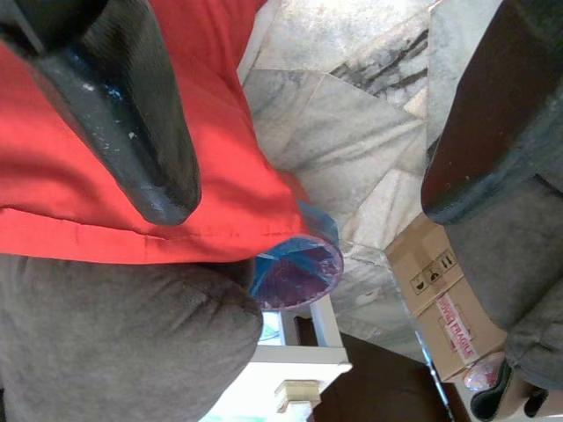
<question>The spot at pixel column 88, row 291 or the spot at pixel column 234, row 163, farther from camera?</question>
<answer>The spot at pixel column 234, row 163.</answer>
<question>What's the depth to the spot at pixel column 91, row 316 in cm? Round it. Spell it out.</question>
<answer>Twenty-nine centimetres.</answer>
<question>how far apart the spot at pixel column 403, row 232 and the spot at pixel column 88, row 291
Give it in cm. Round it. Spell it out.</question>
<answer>Ninety-seven centimetres.</answer>
